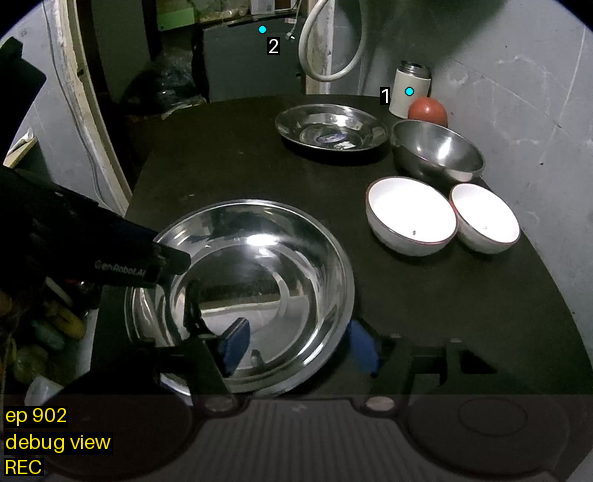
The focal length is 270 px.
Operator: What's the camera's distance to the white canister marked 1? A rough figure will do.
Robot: 16 in
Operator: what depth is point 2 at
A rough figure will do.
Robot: 31 in
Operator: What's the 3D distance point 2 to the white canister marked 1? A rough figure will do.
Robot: 29 in
